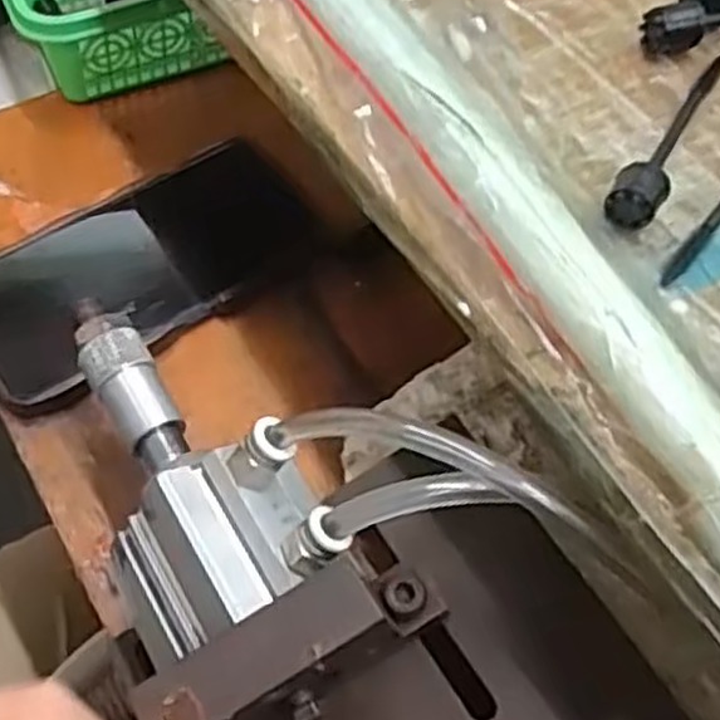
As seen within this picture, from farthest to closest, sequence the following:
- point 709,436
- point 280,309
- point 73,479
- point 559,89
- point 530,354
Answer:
1. point 280,309
2. point 73,479
3. point 559,89
4. point 530,354
5. point 709,436

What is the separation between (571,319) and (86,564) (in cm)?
20.8

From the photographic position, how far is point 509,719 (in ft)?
0.989

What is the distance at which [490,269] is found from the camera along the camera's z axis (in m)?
0.273

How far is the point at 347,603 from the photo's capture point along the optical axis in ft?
0.819

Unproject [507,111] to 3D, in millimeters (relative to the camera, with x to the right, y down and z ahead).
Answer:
(45, -78, 307)

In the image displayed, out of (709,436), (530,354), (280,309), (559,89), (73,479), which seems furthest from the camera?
(280,309)

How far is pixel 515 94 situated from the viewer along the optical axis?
0.318m

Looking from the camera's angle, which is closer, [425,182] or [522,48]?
[425,182]

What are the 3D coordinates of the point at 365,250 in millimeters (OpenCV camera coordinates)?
(2, -50, 433)

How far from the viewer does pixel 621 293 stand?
0.260m

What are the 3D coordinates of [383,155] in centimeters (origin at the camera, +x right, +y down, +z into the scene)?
(0.7, -6.3, 29.5)

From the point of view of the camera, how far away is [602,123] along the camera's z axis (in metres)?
0.318

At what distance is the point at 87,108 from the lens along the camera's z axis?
47.7 centimetres

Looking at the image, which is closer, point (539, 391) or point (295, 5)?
point (539, 391)

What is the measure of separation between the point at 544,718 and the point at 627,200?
0.158 metres

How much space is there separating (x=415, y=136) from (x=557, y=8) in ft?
0.301

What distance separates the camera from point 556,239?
0.265 meters

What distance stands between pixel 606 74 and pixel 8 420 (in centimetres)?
26.1

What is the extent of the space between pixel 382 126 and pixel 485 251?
0.056m

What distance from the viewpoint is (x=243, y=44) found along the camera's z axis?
1.065ft

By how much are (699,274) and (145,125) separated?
11.72 inches

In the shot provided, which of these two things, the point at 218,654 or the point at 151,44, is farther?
the point at 151,44
